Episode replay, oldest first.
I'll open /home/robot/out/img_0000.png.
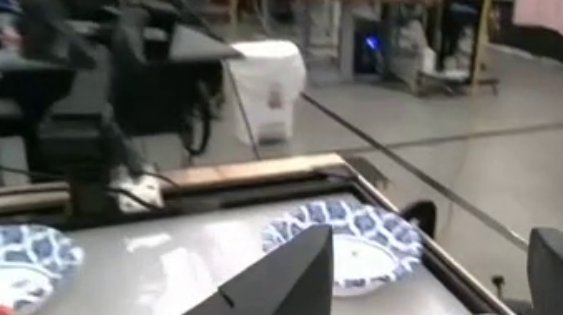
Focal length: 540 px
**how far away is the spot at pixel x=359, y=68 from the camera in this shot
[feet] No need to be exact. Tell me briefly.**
About 15 ft from the camera.

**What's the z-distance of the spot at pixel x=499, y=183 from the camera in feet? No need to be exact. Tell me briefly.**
Somewhere near 8 ft.

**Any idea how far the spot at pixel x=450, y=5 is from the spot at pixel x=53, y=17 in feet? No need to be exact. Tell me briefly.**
Close to 14 ft.

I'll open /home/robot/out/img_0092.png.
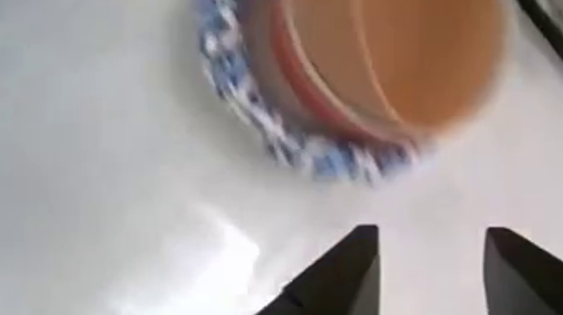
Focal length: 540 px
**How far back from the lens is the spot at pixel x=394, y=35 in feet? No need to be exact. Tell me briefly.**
Around 1 ft.

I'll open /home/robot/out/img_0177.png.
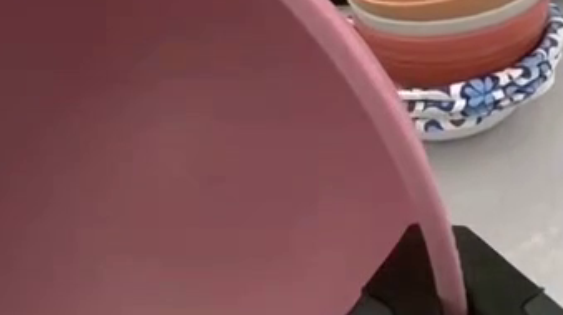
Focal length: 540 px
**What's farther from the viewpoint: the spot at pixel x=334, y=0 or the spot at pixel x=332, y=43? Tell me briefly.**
the spot at pixel x=334, y=0

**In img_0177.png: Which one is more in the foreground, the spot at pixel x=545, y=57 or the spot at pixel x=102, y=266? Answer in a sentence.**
It's the spot at pixel x=102, y=266.

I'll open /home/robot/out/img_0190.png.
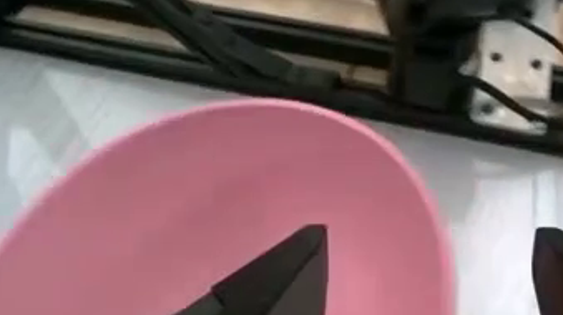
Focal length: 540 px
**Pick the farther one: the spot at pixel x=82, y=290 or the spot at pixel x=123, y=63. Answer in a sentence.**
It would be the spot at pixel x=123, y=63.

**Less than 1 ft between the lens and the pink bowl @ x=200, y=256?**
Yes.

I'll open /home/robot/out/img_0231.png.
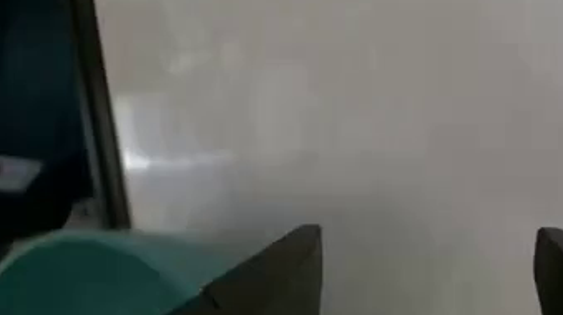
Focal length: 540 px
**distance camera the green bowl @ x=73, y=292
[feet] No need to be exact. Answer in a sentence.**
Its depth is about 1 ft.

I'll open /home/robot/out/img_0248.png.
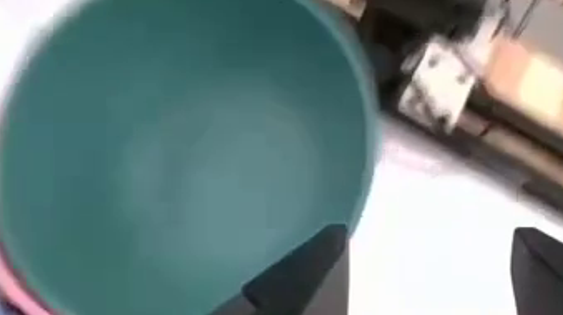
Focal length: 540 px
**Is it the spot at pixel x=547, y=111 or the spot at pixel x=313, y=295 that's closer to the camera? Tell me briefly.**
The spot at pixel x=313, y=295, it seems.

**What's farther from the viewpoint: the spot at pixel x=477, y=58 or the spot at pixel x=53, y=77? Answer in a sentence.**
The spot at pixel x=477, y=58 is further.

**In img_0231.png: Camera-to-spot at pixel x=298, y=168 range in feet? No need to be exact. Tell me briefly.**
1 ft, roughly.

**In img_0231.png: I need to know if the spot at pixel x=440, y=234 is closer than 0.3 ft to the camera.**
No.

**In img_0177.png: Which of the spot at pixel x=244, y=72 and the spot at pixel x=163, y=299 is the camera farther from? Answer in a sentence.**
My answer is the spot at pixel x=163, y=299.

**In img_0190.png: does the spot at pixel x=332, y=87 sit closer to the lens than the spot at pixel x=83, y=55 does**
Yes.

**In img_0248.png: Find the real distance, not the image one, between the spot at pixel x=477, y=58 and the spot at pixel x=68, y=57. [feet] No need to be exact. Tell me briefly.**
Around 1 ft.

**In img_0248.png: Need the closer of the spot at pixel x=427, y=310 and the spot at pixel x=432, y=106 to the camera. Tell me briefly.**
The spot at pixel x=427, y=310, it seems.

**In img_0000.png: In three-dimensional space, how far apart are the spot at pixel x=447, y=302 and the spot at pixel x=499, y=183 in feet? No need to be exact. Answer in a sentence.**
It's about 7 ft.

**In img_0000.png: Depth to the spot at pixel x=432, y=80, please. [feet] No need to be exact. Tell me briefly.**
Looks like 14 ft.

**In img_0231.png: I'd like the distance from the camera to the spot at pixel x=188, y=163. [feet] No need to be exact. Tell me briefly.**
1 ft, roughly.

